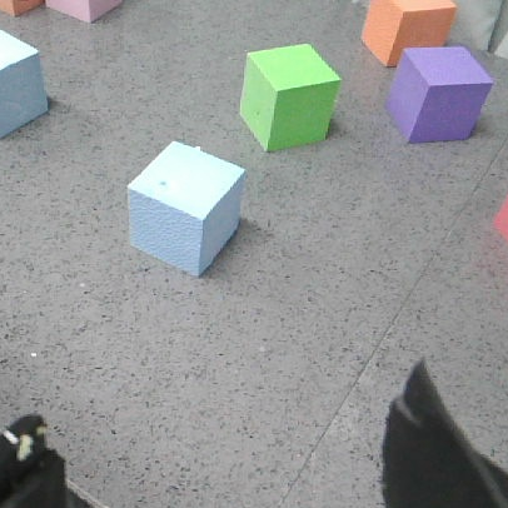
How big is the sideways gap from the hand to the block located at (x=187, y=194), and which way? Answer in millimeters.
left 18

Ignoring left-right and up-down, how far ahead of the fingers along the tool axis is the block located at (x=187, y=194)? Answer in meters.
0.310

